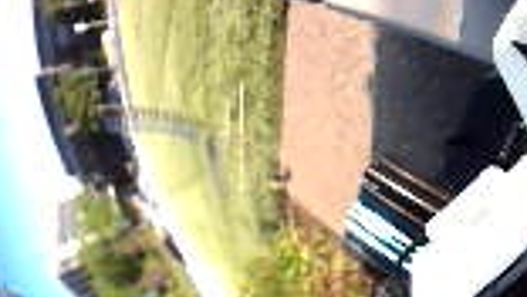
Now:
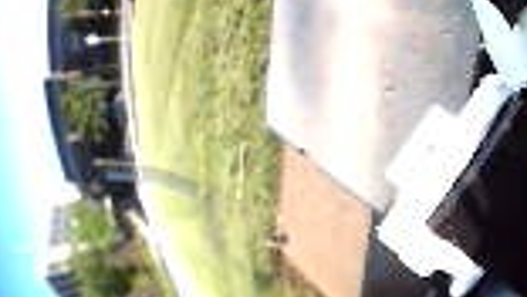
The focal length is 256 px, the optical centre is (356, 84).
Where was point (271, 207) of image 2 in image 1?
[273, 143]
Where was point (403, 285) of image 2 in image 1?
hidden
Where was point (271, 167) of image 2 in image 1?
[272, 98]
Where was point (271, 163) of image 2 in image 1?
[272, 94]
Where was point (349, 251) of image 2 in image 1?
[353, 169]
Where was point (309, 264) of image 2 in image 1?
[313, 197]
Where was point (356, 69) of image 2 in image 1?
out of view
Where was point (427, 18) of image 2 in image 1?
out of view
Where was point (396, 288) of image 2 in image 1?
hidden
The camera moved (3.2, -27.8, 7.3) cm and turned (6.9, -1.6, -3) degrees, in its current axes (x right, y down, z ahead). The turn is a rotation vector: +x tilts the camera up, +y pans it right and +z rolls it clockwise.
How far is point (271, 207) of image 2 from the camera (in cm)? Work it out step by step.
Same point in image 1: (273, 143)
Lens distortion: too large to triangulate
Estimated depth ≈ 173.7 cm
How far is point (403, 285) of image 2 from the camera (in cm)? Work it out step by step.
Same point in image 1: hidden, so can't triangulate
Estimated depth ≈ 107.5 cm
